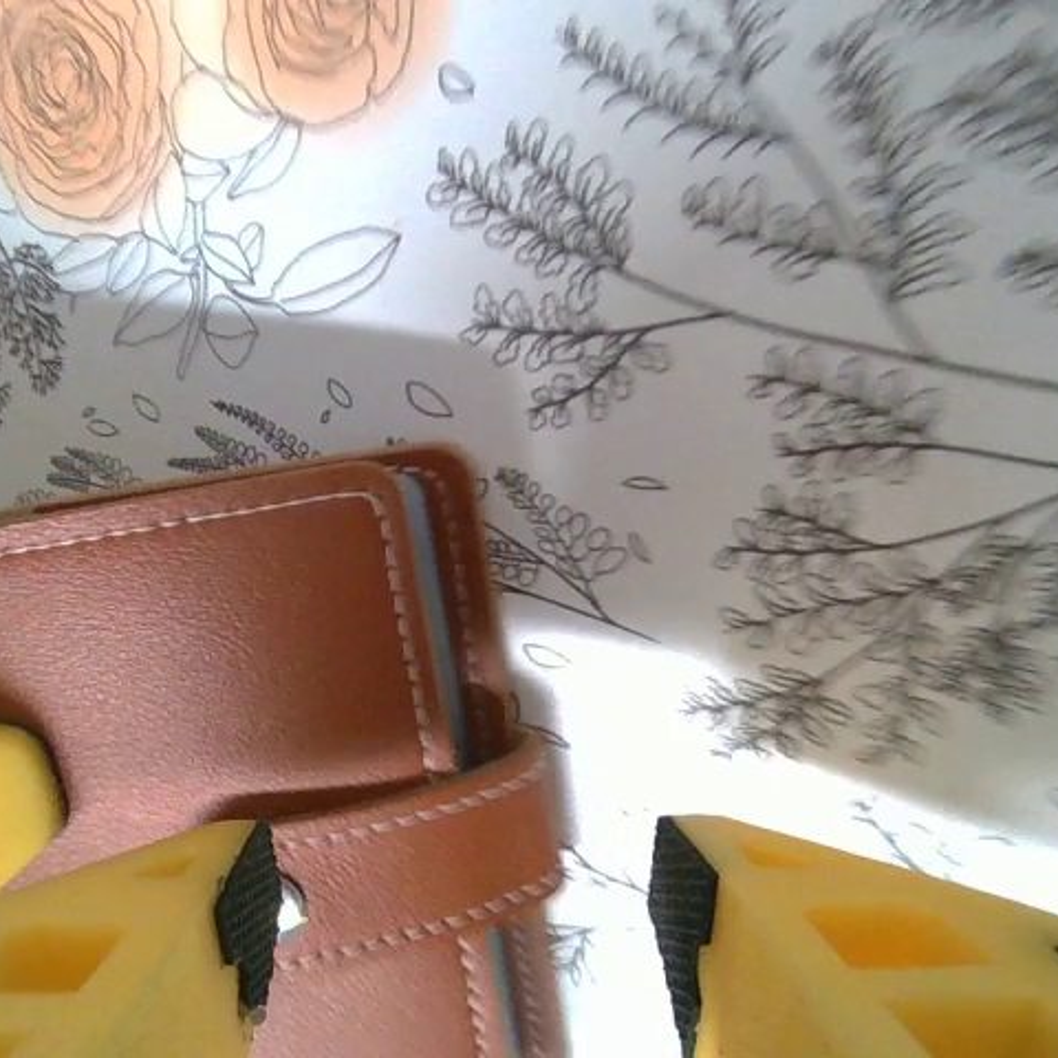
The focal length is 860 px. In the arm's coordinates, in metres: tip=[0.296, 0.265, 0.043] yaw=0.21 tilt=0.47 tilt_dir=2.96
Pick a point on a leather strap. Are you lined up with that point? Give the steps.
Leather strap: at (406, 871)
Where the gripper would land: (506, 802)
Error right in the picture ≈ -0.009 m
Error up in the picture ≈ -0.006 m
Picture right, in the arm's axes = (cos(yaw), sin(yaw)) = (cos(0.21), sin(0.21)) = (0.978, 0.208)
Picture up, in the arm's axes = (-sin(yaw), cos(yaw)) = (-0.208, 0.978)
Move = error right * picture right + error up * picture up = -0.009 * (0.978, 0.208) + (-0.006) * (-0.208, 0.978) = (-0.008, -0.008) m
Goal = tip + move = (0.296, 0.265) + (-0.008, -0.008) = (0.288, 0.257) m
Distance to move = sqrt((-0.008)^2 + (-0.008)^2) = 0.011 m
Lined up (within 0.02 m)? 0.011 < 0.02, so yes
